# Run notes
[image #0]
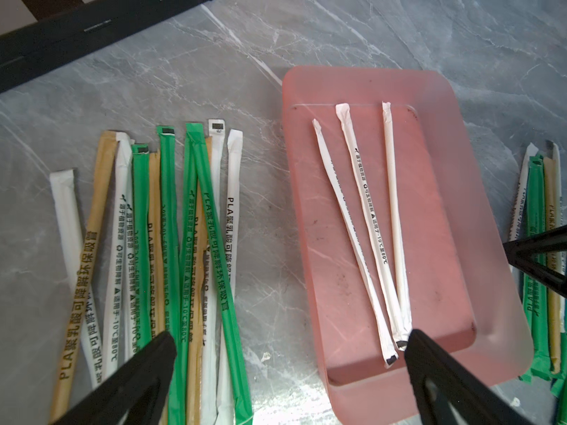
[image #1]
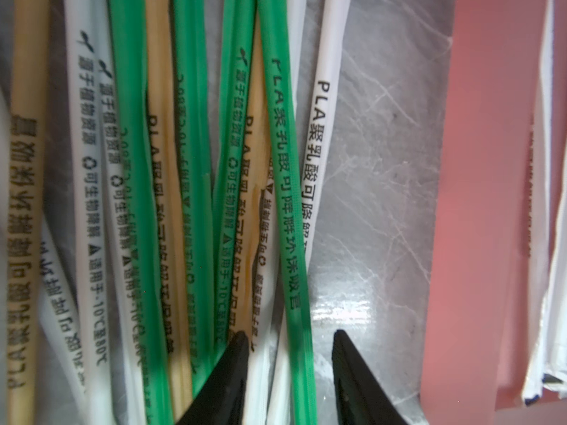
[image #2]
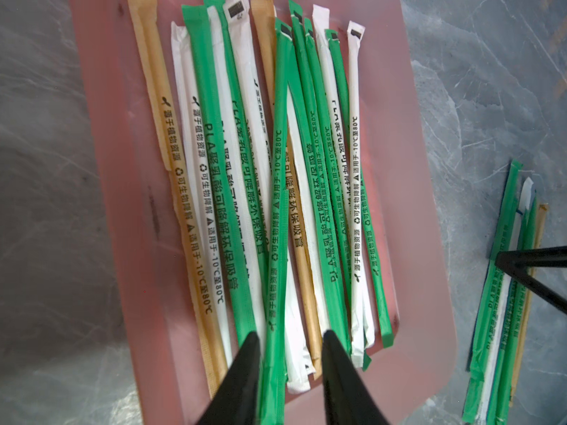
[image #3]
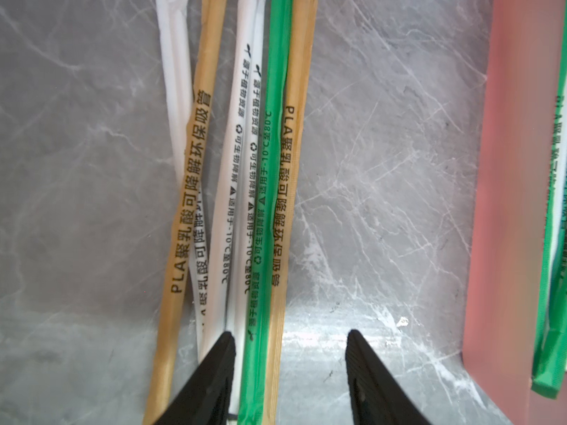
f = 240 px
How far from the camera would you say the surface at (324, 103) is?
Around 133 mm
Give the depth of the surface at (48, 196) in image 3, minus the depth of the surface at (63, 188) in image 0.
-73 mm
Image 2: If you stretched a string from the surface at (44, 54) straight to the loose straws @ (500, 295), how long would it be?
Around 413 mm
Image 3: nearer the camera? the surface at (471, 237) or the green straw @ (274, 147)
The green straw @ (274, 147)
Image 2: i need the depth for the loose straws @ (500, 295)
Around 253 mm
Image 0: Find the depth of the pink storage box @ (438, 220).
Around 250 mm
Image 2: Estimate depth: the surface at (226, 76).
Around 143 mm
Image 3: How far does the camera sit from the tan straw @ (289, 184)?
Around 127 mm
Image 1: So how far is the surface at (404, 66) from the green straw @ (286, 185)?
Around 72 mm
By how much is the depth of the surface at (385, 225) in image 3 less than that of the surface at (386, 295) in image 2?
52 mm
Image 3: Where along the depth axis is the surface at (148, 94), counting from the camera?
Around 123 mm
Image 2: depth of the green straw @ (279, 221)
Around 144 mm
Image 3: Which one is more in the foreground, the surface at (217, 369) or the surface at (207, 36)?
The surface at (217, 369)
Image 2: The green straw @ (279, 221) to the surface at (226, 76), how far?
Around 87 mm
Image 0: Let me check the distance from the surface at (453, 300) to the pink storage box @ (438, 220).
Around 77 mm
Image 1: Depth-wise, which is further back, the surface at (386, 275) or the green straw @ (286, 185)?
The surface at (386, 275)
